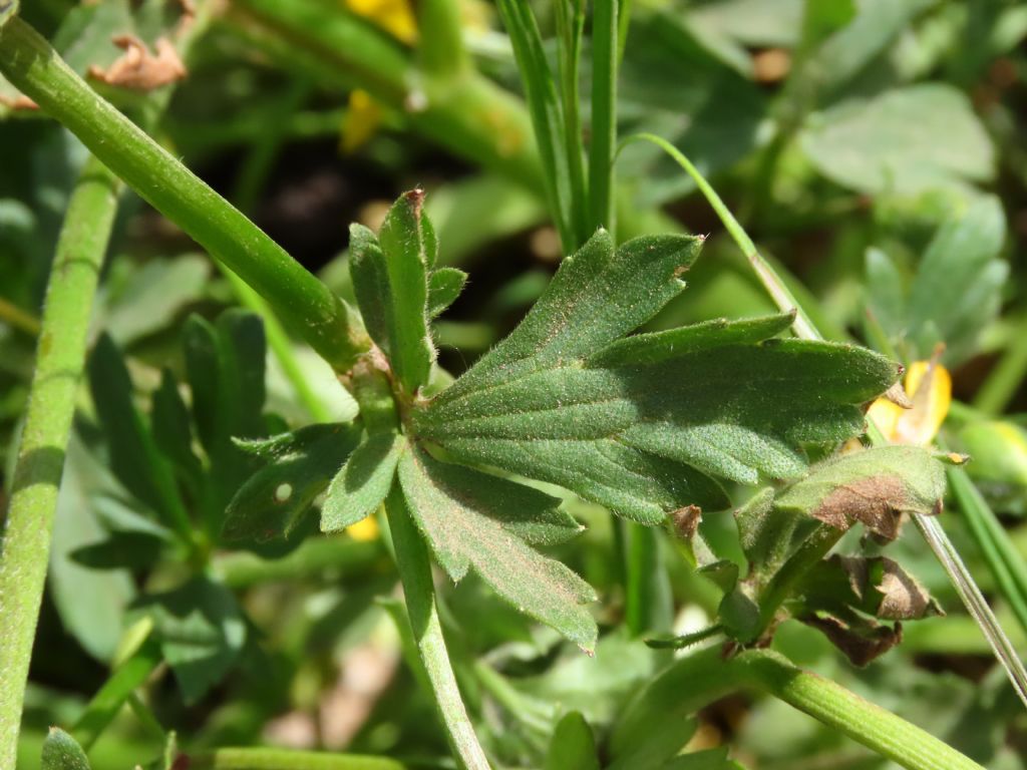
When you look at this photo, can you tell me which of the two, the blurred yellow flower at column 924, row 409 or the brown withered leaf at column 870, row 489, is positioned farther away from the camera that took it?
A: the brown withered leaf
B: the blurred yellow flower
B
What's the minimum gripper opening that fits around the small green leaflet at column 498, row 538? Use centimetres.
0.8 centimeters.
The palmate leaf at column 650, row 391 width?
A: 4.3 centimeters
B: 19.9 centimeters
C: 9.3 centimeters
D: 2.0 centimeters
D
Can you estimate how long the palmate leaf at column 650, row 391 is?
A: 8.9 centimeters
B: 3.2 centimeters
C: 4.5 centimeters
D: 6.4 centimeters
B
how long is the small green leaflet at column 498, row 538 actually, not in the image
Use centimetres.
1.8 centimeters.
